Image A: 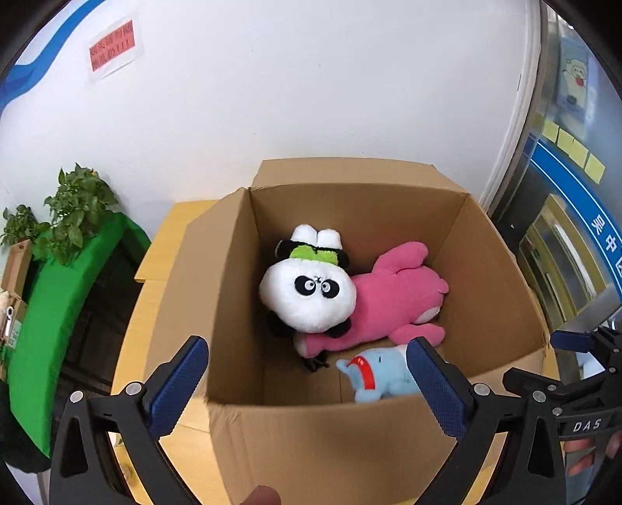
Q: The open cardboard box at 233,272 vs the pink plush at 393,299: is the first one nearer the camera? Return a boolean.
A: true
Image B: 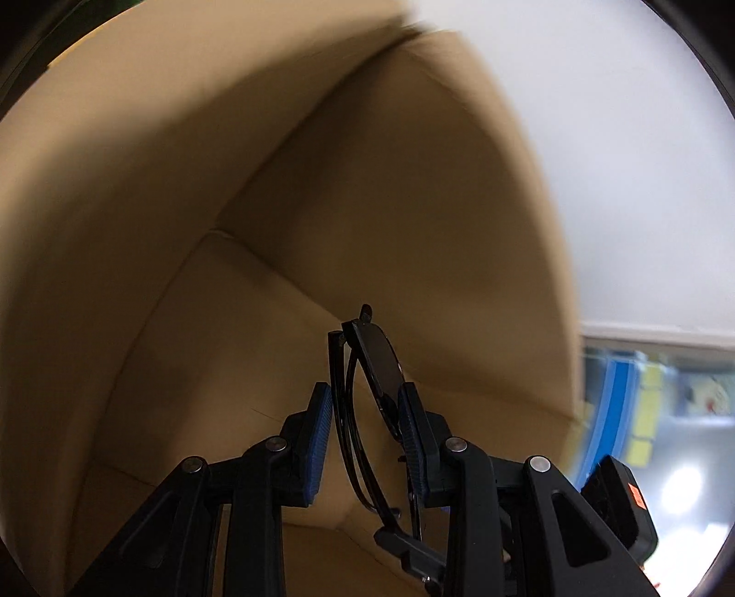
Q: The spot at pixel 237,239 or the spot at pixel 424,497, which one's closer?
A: the spot at pixel 424,497
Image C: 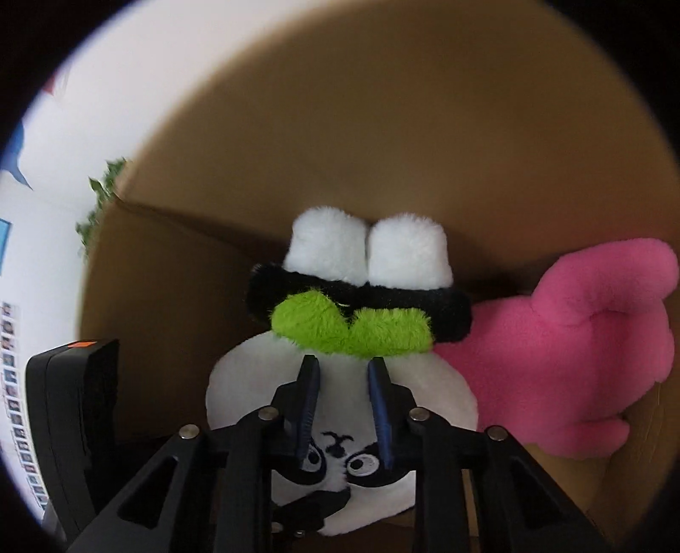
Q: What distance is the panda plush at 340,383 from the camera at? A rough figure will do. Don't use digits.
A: four inches
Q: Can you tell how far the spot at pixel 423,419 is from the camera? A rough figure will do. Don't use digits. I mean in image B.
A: four inches
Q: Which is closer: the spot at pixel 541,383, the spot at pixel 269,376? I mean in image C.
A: the spot at pixel 269,376
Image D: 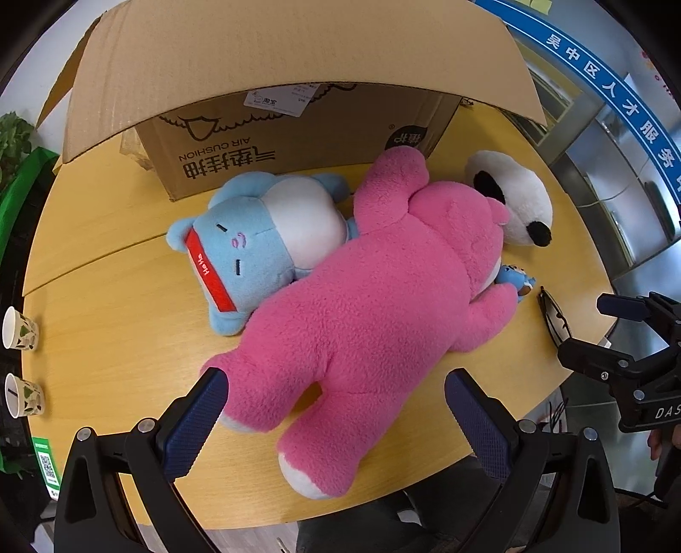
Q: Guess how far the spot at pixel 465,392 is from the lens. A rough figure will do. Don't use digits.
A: three inches
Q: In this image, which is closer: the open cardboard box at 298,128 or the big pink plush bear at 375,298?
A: the big pink plush bear
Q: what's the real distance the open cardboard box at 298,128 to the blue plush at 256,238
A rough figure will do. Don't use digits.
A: seven inches
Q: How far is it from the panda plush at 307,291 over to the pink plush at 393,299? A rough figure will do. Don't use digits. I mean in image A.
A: eight inches
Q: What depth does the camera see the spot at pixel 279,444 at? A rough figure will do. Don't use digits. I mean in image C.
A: three inches
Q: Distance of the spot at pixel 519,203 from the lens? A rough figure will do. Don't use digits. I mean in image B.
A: five inches
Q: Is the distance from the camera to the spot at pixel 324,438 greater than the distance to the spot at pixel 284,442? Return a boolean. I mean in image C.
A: true
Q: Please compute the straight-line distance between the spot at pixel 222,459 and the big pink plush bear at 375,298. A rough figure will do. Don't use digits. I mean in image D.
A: nine inches
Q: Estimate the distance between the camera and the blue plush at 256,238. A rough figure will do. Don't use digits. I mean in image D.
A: eight inches
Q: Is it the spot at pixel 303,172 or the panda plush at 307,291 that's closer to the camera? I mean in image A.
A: the panda plush at 307,291
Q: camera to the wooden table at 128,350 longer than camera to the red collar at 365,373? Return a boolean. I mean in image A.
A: true
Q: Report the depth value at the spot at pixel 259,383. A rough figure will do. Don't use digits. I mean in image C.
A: four inches
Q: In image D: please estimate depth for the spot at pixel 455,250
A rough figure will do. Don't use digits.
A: nine inches
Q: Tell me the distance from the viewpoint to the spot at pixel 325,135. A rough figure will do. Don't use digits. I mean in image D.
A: twelve inches
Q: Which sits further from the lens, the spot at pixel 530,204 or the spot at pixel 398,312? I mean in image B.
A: the spot at pixel 398,312
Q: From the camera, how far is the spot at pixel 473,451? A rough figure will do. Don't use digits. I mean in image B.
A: three inches
